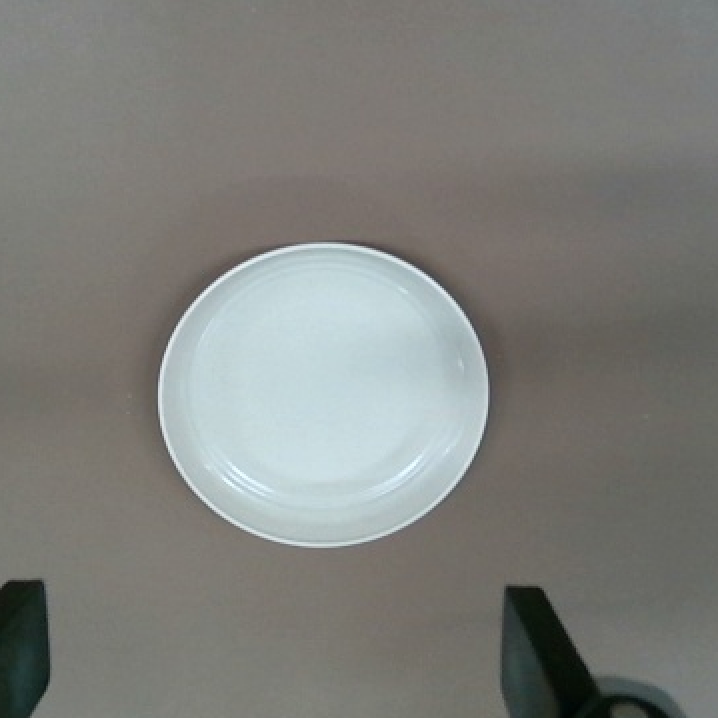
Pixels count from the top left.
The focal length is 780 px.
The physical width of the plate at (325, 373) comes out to 19.8 cm.
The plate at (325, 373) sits 47.8 cm from the camera.
